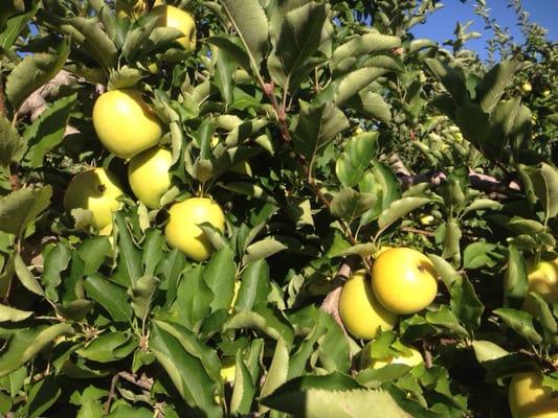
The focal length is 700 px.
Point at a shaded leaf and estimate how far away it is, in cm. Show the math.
Pixel: (35, 73)
Opposite edges: (7, 96), (69, 44)
Apparent size = √((69 - 7)² + (96 - 44)²) = 81 px
True size ≈ 8.5 cm
Distance from the camera = focal length × true size / apparent size = 700 × 8.5 / 81 = 73.5 cm
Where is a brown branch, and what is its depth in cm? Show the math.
Pixel: (473, 178)
Opposite edges: (396, 175), (520, 188)
Apparent size = √((520 - 396)² + (188 - 175)²) = 125 px
True size ≈ 16.8 cm
Distance from the camera = focal length × true size / apparent size = 700 × 16.8 / 125 = 94.1 cm
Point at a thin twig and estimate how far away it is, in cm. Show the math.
Pixel: (111, 392)
Opposite edges: (105, 414), (116, 374)
Apparent size = √((116 - 105)² + (414 - 374)²) = 41 px
True size ≈ 4.5 cm
Distance from the camera = focal length × true size / apparent size = 700 × 4.5 / 41 = 76.8 cm
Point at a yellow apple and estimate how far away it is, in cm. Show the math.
Pixel: (363, 308)
Opposite edges: (349, 278), (376, 334)
Apparent size = √((376 - 349)² + (334 - 278)²) = 62 px
True size ≈ 7.2 cm
Distance from the camera = focal length × true size / apparent size = 700 × 7.2 / 62 = 81.3 cm
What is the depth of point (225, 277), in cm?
78.3
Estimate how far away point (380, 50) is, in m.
0.784
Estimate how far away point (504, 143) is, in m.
0.806
